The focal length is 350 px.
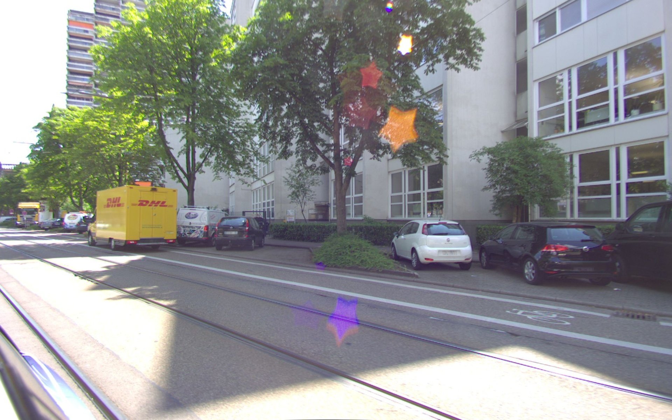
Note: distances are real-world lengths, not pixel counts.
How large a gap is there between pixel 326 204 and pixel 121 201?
1434 centimetres

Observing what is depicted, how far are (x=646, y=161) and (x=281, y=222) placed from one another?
22237 mm

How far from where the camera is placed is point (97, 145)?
1118 inches

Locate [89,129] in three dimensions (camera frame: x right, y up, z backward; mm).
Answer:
(-20423, 6489, -29498)

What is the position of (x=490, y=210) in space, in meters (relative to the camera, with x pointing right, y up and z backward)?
(8.20, -0.09, -17.92)

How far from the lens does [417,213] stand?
782 inches

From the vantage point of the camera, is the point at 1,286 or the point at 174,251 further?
the point at 174,251

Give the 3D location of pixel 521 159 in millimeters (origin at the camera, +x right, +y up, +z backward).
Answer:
(7352, 1858, -13482)

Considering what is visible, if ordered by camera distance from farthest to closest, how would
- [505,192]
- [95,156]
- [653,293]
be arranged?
[95,156] → [505,192] → [653,293]

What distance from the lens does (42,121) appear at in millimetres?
38174

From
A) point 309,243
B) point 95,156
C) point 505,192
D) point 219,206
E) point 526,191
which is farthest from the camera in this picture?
point 219,206

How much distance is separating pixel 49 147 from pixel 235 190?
20.8 m

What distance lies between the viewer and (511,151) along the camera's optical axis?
14133mm

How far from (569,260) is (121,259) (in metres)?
13.9

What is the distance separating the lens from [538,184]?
43.3ft

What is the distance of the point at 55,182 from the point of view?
137ft

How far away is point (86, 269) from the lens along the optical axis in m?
10.1

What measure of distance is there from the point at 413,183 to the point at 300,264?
13382 millimetres

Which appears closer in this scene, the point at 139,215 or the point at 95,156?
the point at 139,215

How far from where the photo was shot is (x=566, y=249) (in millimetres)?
7539

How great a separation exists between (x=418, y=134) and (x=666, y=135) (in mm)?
9081

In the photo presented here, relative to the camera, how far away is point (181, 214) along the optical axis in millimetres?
17889

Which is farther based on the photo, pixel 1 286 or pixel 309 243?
pixel 309 243
